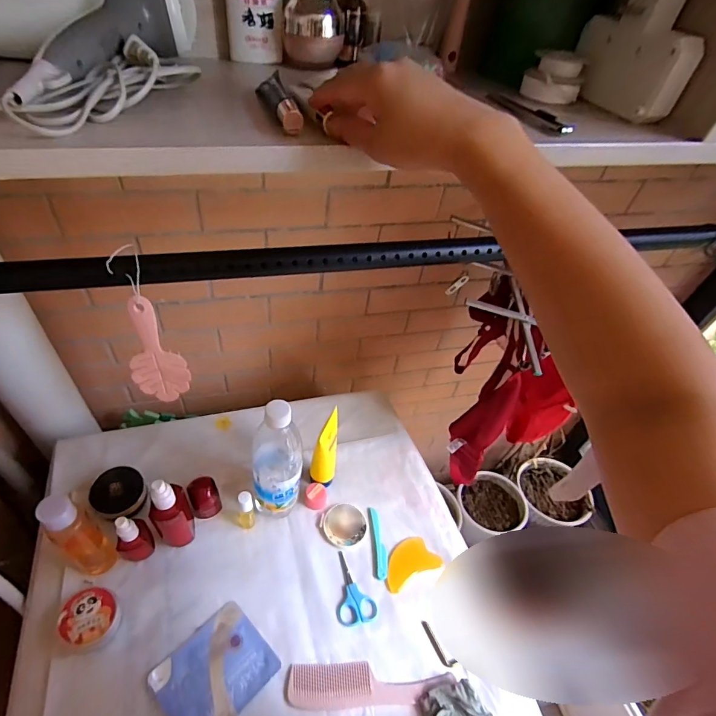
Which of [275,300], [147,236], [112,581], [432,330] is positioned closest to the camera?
[112,581]

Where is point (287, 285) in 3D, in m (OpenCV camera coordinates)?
(-0.144, -0.137, 0.819)

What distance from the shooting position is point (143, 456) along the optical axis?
648mm

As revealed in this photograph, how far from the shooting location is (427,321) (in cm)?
99.6

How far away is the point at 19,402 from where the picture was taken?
0.658m

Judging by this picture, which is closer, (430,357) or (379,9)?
(379,9)

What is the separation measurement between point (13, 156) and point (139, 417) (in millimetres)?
685

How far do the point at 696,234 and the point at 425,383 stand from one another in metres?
0.637

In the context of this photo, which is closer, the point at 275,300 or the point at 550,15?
the point at 550,15

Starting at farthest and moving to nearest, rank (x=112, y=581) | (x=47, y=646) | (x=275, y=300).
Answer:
(x=275, y=300) > (x=112, y=581) > (x=47, y=646)

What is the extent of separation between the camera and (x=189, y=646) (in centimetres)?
47.6

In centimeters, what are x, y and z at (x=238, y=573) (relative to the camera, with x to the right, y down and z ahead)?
(-17.1, 30.6, 55.2)

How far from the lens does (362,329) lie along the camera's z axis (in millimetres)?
961

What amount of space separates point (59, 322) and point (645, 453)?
862mm

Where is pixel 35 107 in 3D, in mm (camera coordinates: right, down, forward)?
(-255, -196, 320)

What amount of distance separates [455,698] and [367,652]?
110 mm

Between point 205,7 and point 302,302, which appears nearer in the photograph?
point 205,7

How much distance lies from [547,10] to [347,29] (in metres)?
0.227

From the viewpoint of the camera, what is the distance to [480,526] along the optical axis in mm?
1308

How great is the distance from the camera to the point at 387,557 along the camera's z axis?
0.593m

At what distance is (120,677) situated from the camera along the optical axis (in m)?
0.450

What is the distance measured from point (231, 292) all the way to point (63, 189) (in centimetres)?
29.7

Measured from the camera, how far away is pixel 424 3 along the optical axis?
1.741 ft
